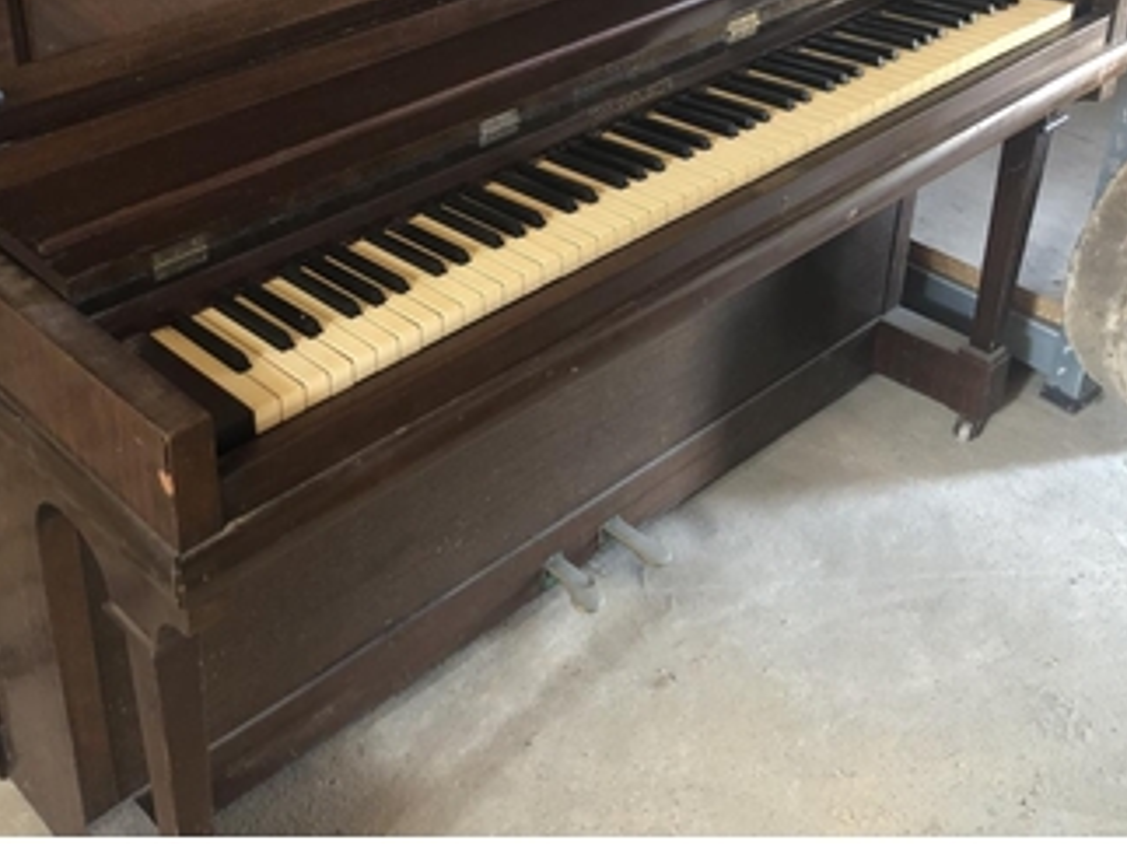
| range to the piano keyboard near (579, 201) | 233.0 cm |
